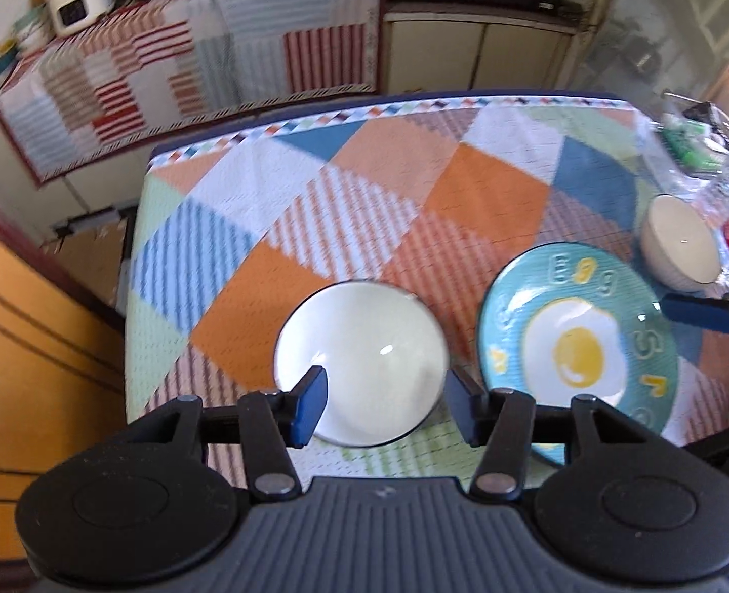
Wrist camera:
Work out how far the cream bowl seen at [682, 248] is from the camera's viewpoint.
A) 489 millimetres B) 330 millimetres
B

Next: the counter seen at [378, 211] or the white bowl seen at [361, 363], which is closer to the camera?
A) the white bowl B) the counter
A

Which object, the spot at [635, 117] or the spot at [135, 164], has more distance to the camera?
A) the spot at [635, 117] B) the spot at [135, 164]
B

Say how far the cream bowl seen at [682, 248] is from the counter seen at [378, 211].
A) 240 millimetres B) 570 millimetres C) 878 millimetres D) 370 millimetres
D

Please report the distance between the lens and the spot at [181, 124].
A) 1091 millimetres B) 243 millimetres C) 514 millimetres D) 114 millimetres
A

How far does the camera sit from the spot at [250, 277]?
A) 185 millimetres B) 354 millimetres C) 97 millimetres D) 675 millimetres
B

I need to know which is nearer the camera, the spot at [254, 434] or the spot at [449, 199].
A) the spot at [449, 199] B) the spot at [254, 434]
B

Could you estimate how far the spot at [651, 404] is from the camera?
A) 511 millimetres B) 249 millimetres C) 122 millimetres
B

